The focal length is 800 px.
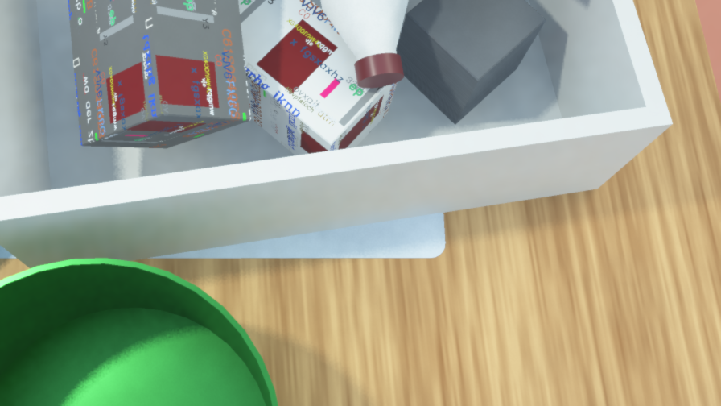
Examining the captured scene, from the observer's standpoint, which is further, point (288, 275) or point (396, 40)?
point (288, 275)

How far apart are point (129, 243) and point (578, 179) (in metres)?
0.305

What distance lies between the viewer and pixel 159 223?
479 millimetres

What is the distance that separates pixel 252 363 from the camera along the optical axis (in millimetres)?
464

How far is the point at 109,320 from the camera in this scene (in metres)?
0.526

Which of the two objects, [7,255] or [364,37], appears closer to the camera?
[364,37]

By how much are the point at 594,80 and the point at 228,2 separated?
0.819ft

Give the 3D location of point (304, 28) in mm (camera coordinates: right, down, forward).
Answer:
(-37, -116, 531)

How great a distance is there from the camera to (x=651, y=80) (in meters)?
0.488

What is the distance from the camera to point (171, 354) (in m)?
0.523

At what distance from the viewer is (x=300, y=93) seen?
0.517 meters

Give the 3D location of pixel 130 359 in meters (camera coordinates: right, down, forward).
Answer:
(-0.149, 0.102, 0.520)

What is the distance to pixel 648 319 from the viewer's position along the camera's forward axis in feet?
1.859

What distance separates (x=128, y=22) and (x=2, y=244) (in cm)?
14.7

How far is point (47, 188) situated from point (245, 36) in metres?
0.169

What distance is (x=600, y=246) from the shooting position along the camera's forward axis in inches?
22.84

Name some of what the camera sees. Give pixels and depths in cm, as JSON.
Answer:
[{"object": "box", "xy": [464, 48], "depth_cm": 53.2}]

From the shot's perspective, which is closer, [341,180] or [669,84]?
[341,180]
